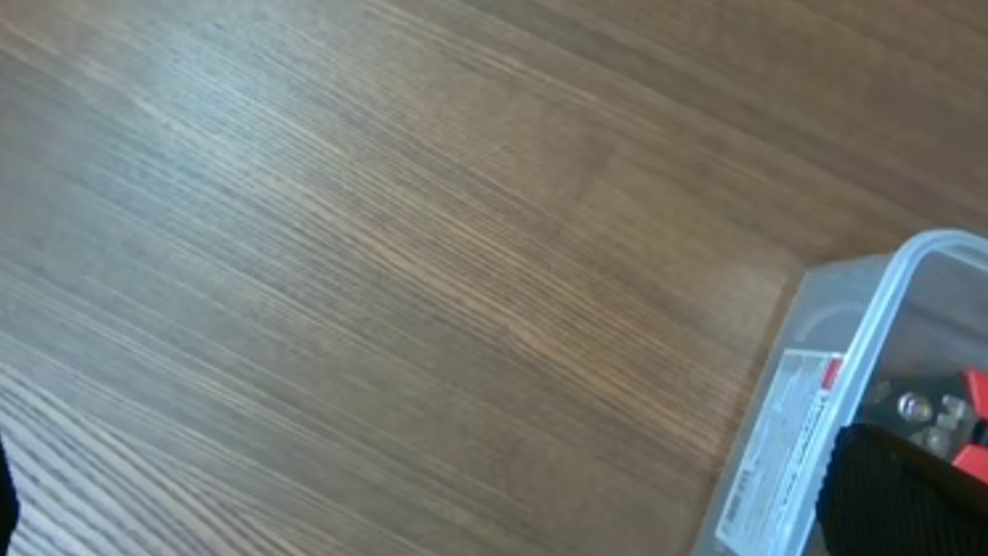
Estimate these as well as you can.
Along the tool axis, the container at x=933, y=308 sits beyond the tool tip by 242 mm.
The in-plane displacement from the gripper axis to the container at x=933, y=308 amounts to 226 mm to the right and 154 mm down.
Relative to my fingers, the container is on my right.
